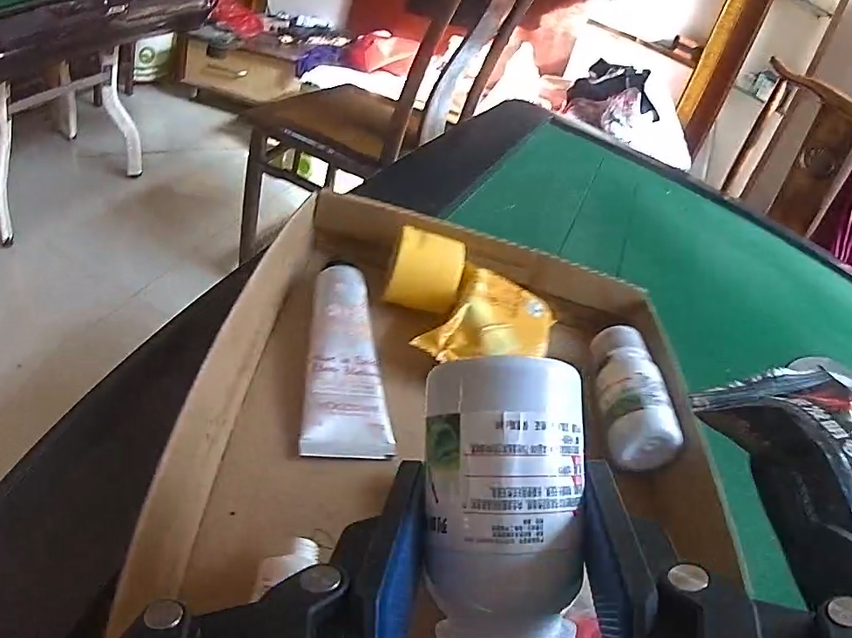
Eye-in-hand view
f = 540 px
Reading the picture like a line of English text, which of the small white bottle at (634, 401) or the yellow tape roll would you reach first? the yellow tape roll
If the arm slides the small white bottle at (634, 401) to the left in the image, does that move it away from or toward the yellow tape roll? toward
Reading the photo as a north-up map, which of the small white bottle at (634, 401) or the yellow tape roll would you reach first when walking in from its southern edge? the small white bottle
